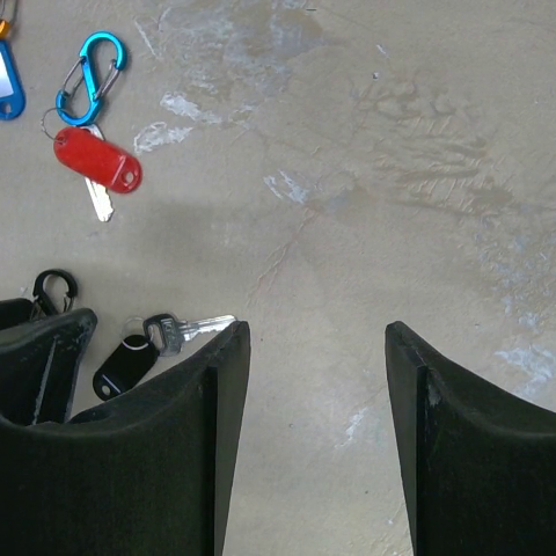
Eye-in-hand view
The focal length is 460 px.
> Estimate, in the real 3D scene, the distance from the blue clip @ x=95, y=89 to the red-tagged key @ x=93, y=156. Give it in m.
0.035 m
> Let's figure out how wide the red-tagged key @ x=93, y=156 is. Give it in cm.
2.1 cm
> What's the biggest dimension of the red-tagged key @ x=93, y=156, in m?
0.050 m
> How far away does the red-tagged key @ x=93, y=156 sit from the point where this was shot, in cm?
24.2 cm
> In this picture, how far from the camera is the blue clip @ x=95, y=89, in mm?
237 mm
